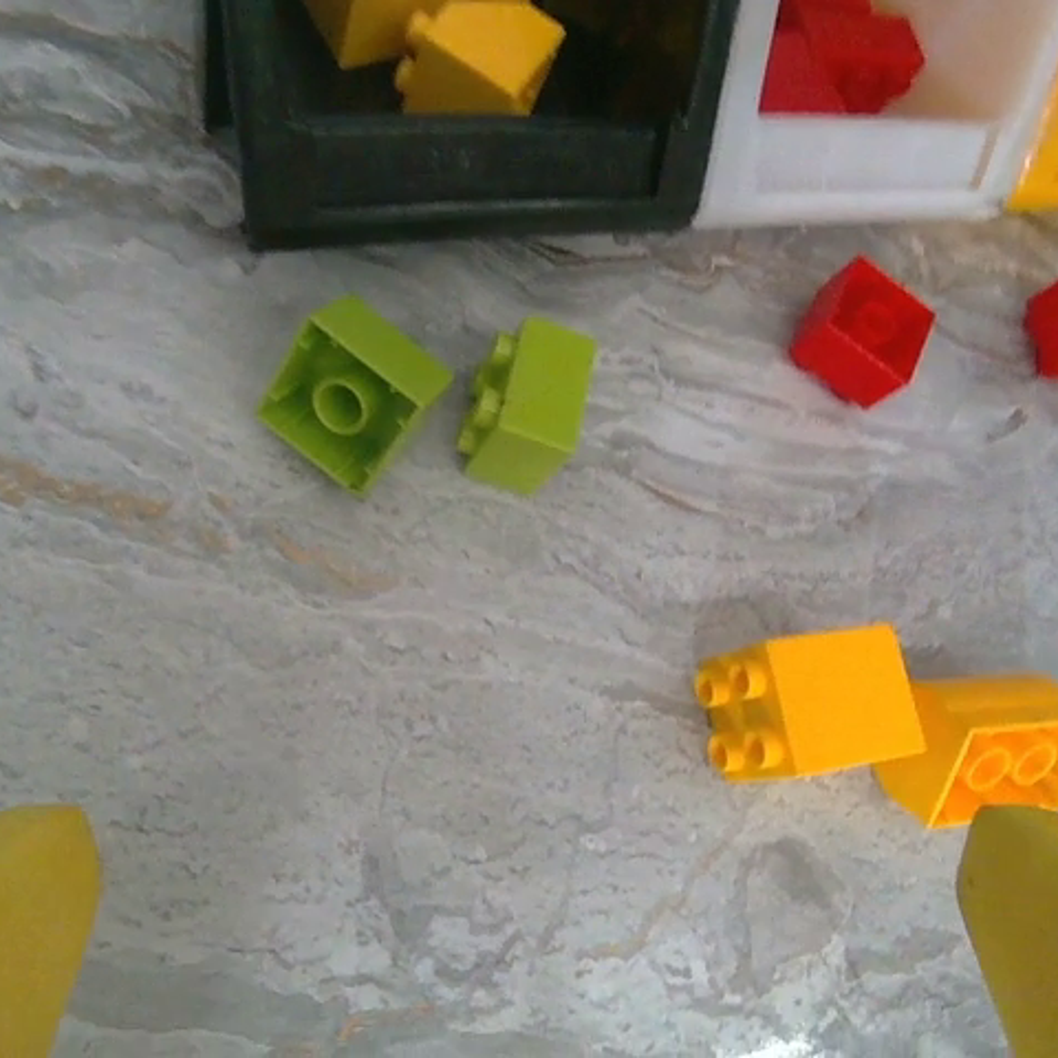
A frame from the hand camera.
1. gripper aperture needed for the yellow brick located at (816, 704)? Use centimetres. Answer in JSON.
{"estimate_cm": 3.1}
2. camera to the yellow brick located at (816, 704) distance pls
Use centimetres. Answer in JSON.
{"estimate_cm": 20.0}
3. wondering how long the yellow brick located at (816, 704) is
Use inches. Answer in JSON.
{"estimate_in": 1.9}
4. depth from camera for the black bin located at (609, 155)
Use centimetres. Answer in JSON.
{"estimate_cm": 21.8}
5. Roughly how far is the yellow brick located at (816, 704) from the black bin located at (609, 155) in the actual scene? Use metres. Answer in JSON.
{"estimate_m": 0.144}
